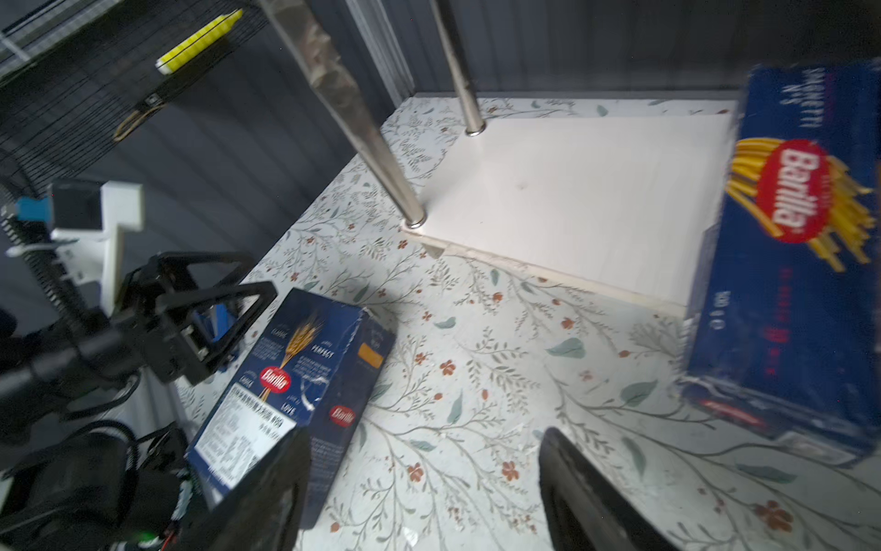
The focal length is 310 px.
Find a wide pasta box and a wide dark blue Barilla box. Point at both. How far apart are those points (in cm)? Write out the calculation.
Wide pasta box: at (781, 326), depth ~ 15.7 cm
Wide dark blue Barilla box: at (304, 379), depth ~ 30.7 cm
Gap across the image ~ 31.1 cm
Depth gap = 30.7 - 15.7 = 15.0 cm
Straight-line distance = sqrt(gap across the image**2 + depth gap**2) = sqrt(31.1**2 + 15.0**2) = 34.5 cm
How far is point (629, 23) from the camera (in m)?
0.412
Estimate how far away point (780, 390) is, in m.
0.148
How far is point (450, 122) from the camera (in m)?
0.598
